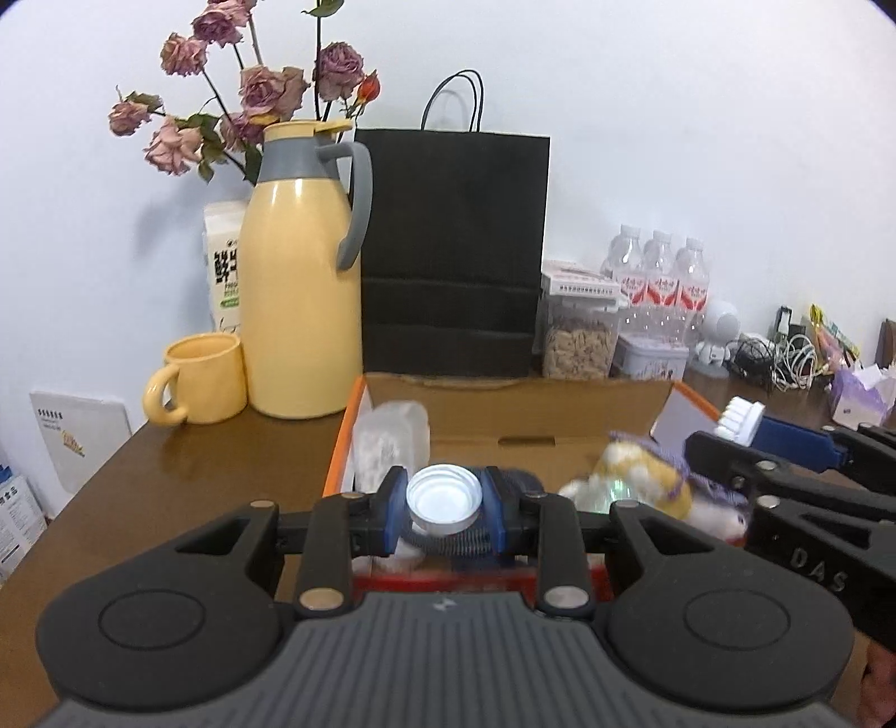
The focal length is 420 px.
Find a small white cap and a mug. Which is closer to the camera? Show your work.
Small white cap: at (443, 496), depth ≈ 13.0 cm
Mug: at (203, 372), depth ≈ 38.8 cm
Comparison: 13.0 < 38.8
Closer: small white cap
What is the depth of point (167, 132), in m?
0.336
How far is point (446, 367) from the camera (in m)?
0.571
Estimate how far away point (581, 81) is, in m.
0.516
